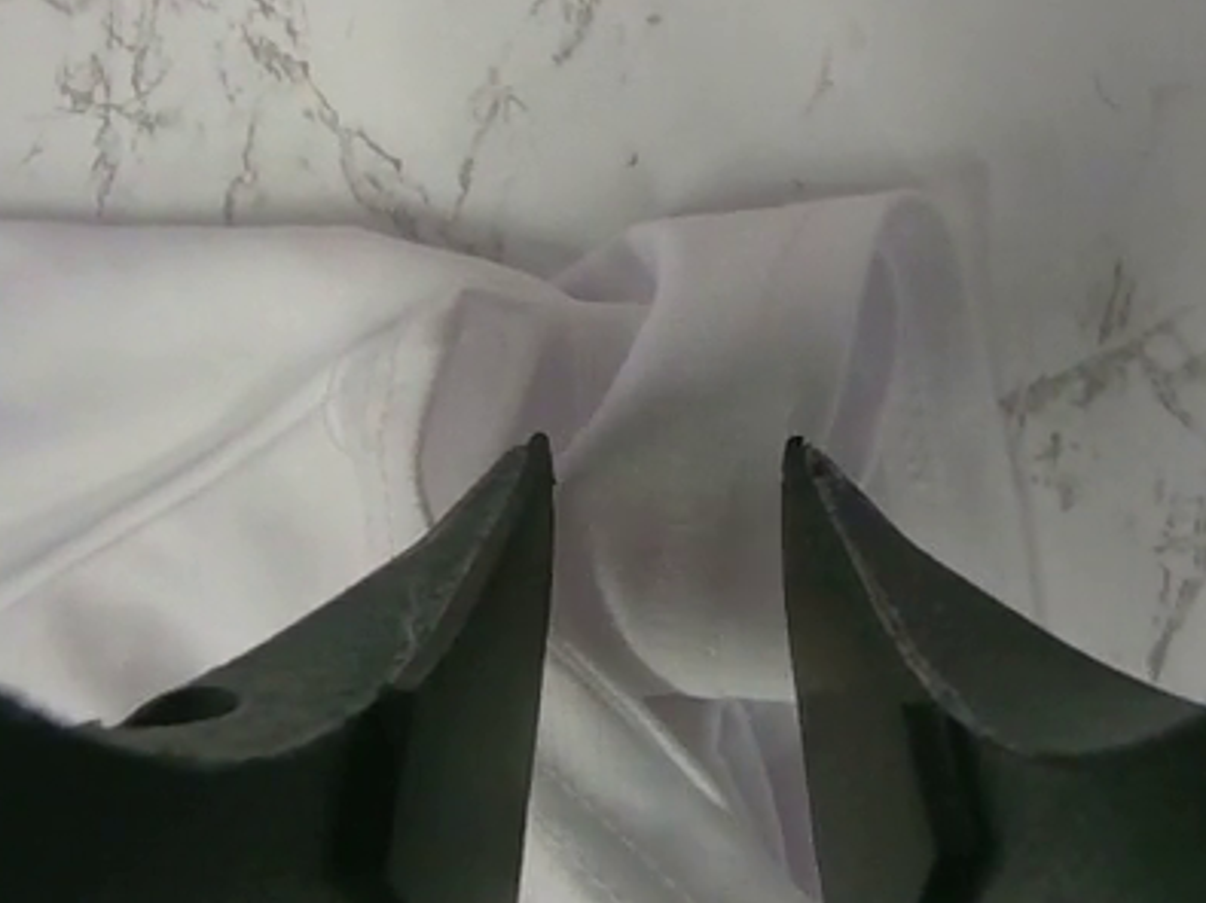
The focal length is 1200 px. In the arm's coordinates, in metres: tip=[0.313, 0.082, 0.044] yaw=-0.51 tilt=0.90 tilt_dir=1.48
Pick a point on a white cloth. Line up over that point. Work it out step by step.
White cloth: at (47, 459)
Going straight down, the gripper lands at: (770, 433)
Gap right in the picture ≈ -0.155 m
Gap up in the picture ≈ -0.014 m
Picture right, in the arm's axes = (cos(yaw), sin(yaw)) = (cos(-0.51), sin(-0.51)) = (0.873, -0.488)
Picture up, in the arm's axes = (-sin(yaw), cos(yaw)) = (0.488, 0.873)
Move = gap right × picture right + gap up × picture up = -0.155 × (0.873, -0.488) + (-0.014) × (0.488, 0.873) = (-0.142, 0.063) m
Goal = tip + move = (0.313, 0.082) + (-0.142, 0.063) = (0.171, 0.145) m
Length of the move = √((-0.142)² + 0.063²) = 0.155 m
Lined up before the move (within 0.02 m)? 0.155 ≥ 0.02, so no
